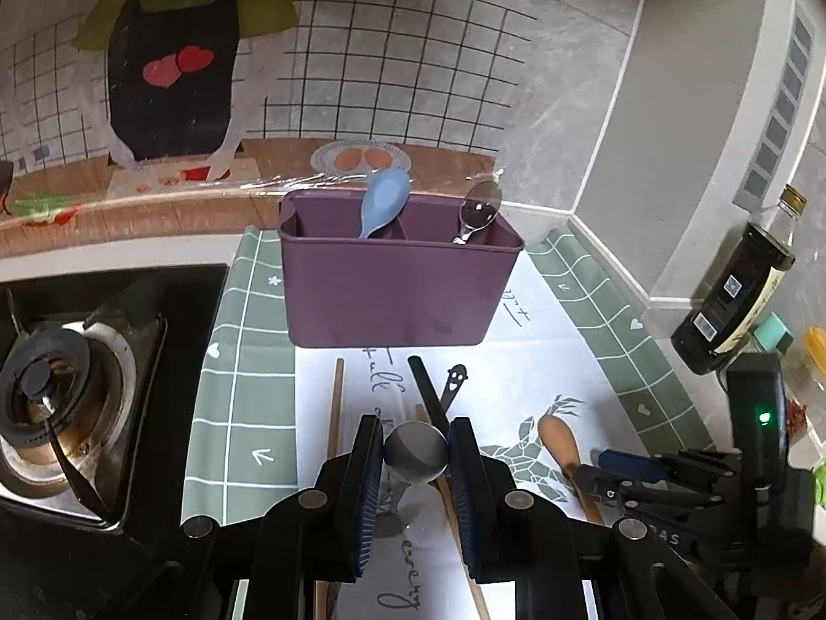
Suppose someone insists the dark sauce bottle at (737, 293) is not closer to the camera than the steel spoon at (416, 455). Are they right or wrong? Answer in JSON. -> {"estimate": "right"}
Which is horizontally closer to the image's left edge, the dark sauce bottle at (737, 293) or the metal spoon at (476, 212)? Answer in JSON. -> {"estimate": "the metal spoon"}
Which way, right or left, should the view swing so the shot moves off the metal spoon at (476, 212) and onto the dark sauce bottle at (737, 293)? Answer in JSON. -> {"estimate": "right"}
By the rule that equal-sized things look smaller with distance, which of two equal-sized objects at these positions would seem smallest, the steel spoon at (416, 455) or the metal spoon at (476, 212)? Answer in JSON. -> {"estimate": "the metal spoon"}
